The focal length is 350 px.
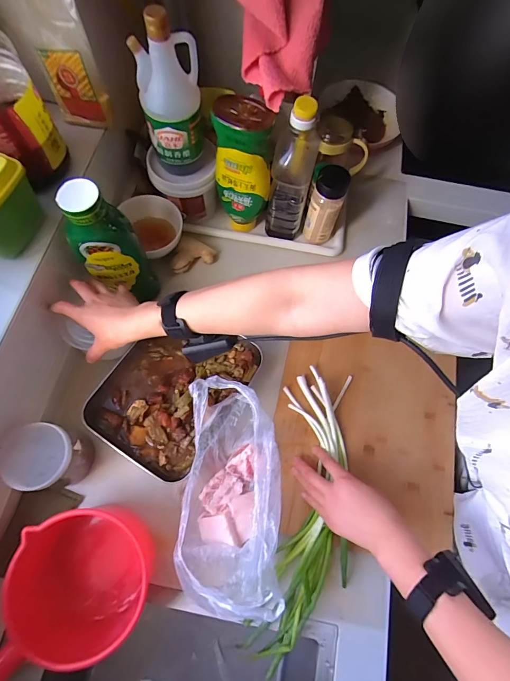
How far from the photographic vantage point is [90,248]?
0.49 metres

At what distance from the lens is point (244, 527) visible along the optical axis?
0.47 meters

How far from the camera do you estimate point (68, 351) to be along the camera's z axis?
0.56 metres

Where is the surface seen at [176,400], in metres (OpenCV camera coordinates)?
(-0.126, 0.096, 0.561)

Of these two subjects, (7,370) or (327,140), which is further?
(327,140)

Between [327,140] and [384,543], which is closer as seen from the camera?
[384,543]

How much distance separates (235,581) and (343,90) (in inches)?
41.91

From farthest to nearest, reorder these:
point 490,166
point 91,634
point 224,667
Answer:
point 490,166, point 224,667, point 91,634

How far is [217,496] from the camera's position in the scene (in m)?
0.49

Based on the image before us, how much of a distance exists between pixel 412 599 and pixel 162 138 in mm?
686

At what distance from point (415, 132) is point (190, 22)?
0.54 metres

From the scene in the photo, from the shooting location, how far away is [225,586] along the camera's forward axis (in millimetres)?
431

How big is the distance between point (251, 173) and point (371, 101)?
0.57 m

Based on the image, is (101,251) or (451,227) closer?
(101,251)

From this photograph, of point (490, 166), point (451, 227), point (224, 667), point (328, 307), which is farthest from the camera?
point (490, 166)

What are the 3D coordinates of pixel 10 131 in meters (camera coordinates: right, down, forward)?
(-0.310, -0.265, 0.441)

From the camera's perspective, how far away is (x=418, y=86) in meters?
0.74

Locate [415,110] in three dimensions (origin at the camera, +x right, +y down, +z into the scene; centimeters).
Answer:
(35.3, -50.7, 76.6)

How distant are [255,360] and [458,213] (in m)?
0.63

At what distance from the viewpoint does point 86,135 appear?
1.925ft

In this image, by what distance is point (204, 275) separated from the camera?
2.310 feet

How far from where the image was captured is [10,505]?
50.7cm
